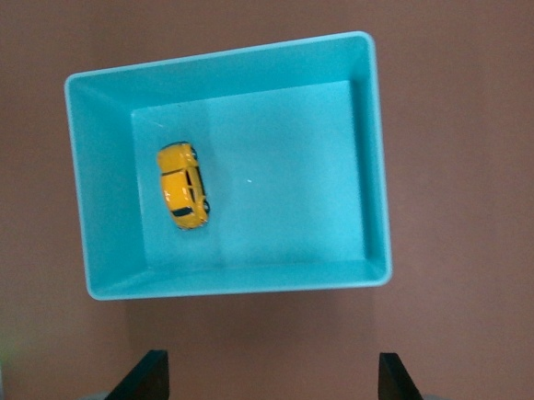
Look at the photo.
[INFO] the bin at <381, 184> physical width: 0.318 metres
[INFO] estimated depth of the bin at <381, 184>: 0.344 metres
